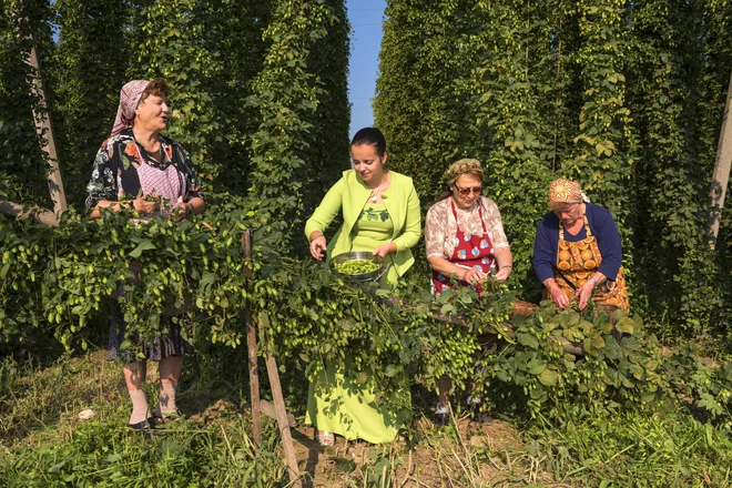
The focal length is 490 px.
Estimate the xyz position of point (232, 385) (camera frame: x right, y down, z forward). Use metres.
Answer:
(-1.07, 1.14, 3.97)

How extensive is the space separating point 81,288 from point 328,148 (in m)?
9.03

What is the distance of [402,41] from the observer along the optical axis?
14.1 meters

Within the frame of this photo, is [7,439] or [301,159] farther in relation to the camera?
[301,159]

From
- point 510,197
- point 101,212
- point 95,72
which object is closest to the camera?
point 101,212

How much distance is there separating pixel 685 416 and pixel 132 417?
3.57 meters

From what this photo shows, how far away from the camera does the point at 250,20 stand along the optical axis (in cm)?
1138

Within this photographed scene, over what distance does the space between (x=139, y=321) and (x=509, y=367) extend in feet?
6.92

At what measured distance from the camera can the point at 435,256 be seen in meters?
3.36

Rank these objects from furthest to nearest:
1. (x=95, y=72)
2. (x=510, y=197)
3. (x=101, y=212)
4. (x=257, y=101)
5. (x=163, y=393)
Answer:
(x=95, y=72)
(x=257, y=101)
(x=510, y=197)
(x=163, y=393)
(x=101, y=212)

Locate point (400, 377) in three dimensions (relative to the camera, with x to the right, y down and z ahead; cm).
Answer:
(20, 77, 284)

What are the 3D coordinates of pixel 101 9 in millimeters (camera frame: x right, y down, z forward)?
(-4528, -4015, 8461)

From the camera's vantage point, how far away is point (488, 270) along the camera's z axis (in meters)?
3.45

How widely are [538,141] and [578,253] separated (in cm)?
258

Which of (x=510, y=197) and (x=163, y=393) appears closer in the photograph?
(x=163, y=393)

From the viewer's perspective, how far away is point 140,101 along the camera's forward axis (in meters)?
2.75

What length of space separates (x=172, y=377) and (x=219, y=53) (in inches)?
197

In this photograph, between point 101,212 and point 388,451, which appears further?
point 388,451

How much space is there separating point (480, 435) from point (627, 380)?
1035mm

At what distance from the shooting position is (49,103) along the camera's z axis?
244 inches

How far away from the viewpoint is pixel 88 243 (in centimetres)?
226

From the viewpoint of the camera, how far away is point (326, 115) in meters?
9.95

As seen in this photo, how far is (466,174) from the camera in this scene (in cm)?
324
